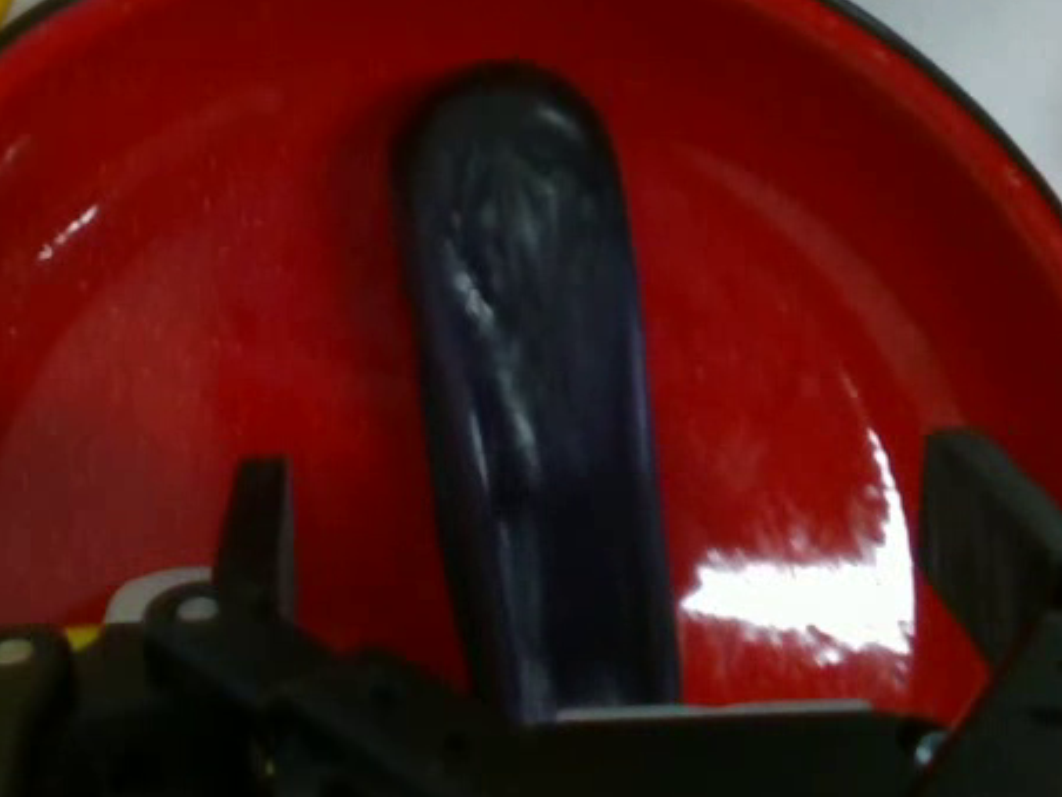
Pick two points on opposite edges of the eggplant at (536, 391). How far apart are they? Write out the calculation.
Actual size ≈ 3.5 cm
Endpoints: (424, 407), (645, 376)
Size in pixels = √((645 − 424)² + (407 − 376)²) = 223 px
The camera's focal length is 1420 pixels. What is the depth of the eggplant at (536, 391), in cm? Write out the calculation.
Distance = focal length × actual size ÷ size in pixels = 1420 × 3.5 ÷ 223 = 22.3 cm
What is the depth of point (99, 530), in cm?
24.6
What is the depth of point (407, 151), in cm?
23.2
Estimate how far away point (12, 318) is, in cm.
24.6
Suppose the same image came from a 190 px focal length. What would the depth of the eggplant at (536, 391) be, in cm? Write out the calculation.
Distance = focal length × actual size ÷ size in pixels = 190 × 3.5 ÷ 223 = 3.0 cm
